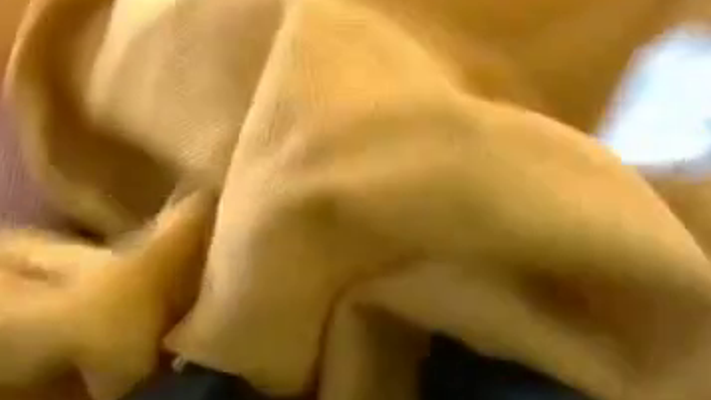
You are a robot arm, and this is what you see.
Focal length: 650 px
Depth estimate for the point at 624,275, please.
Estimated at 8.1 cm.

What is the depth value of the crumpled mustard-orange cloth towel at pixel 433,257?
Looks like 8.1 cm.

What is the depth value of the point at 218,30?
About 8.9 cm from the camera.

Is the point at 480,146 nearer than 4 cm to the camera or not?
no

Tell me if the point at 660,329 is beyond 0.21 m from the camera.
no

